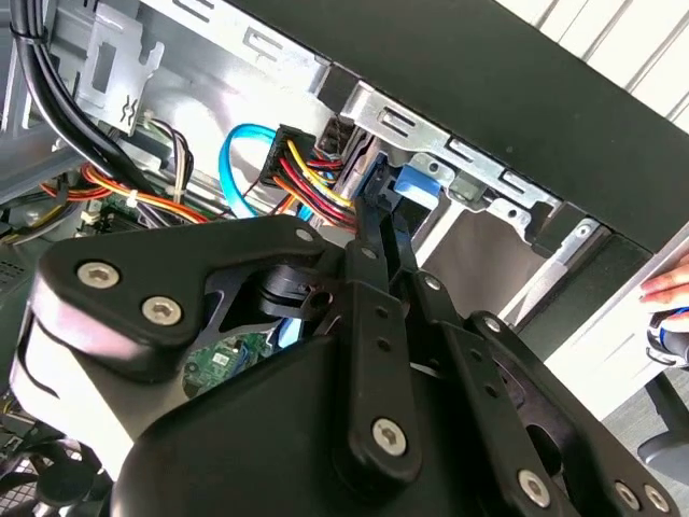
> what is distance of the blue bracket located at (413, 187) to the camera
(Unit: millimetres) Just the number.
153
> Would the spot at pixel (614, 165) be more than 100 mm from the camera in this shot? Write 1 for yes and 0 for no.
1
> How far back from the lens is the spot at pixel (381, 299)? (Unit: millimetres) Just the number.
99
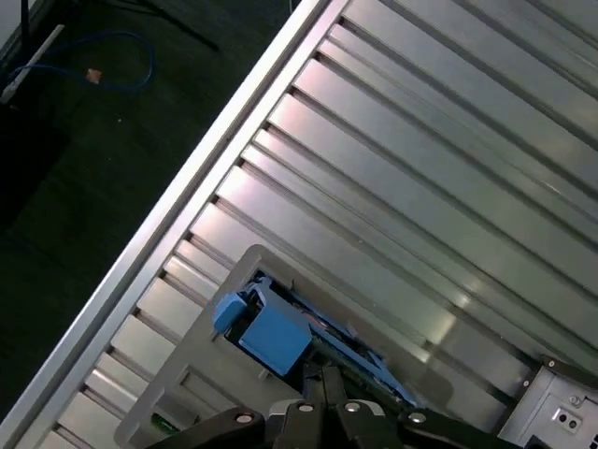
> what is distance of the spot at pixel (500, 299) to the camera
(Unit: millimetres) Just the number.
328
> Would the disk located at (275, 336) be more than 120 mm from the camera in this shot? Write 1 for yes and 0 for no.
1
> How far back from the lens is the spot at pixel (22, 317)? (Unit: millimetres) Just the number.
1116
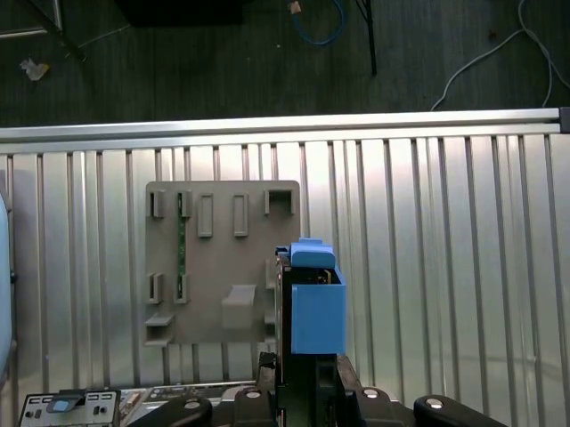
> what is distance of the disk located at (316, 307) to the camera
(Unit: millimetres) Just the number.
124
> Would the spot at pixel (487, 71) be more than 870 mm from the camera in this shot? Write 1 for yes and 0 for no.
1
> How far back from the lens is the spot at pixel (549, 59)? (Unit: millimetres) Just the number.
1385
